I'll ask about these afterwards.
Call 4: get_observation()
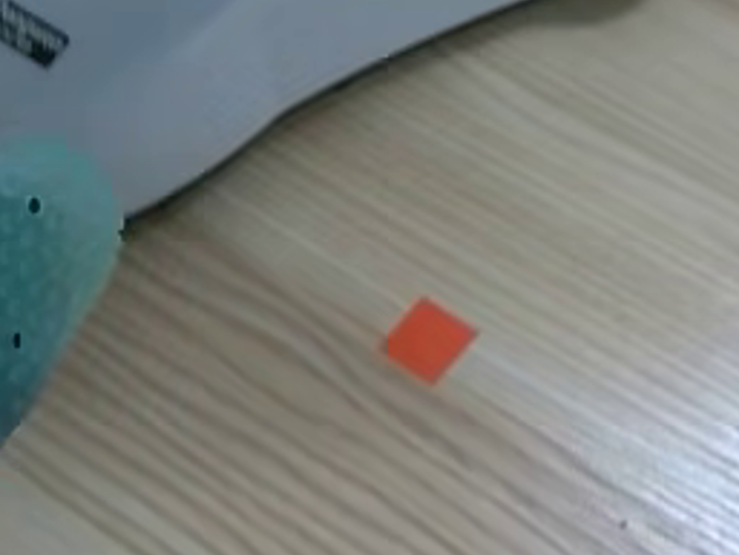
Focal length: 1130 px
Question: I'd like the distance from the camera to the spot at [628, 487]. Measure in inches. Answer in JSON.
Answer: {"estimate_in": 11.4}

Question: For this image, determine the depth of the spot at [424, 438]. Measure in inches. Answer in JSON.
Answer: {"estimate_in": 11.7}

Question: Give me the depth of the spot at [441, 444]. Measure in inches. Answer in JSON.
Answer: {"estimate_in": 11.7}

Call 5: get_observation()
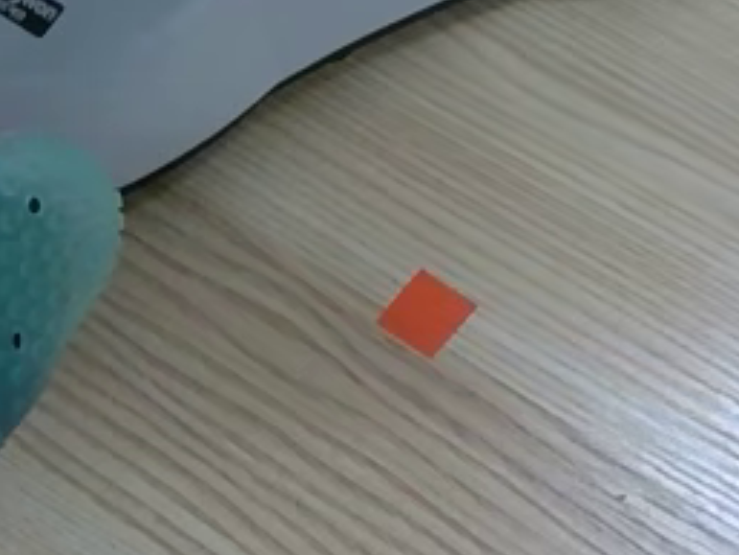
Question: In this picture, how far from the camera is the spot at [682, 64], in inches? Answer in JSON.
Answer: {"estimate_in": 13.4}

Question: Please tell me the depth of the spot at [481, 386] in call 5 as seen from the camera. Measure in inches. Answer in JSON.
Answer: {"estimate_in": 11.8}

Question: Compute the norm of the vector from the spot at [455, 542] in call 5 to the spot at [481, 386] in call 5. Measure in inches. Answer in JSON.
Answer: {"estimate_in": 1.6}

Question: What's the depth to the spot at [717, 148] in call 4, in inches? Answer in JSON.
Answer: {"estimate_in": 13.1}

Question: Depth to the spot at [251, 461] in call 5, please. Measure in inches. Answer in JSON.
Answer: {"estimate_in": 11.6}

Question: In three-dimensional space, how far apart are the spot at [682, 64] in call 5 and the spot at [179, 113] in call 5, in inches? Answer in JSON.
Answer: {"estimate_in": 6.0}

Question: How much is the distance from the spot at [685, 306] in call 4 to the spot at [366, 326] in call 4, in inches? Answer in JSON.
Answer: {"estimate_in": 3.5}

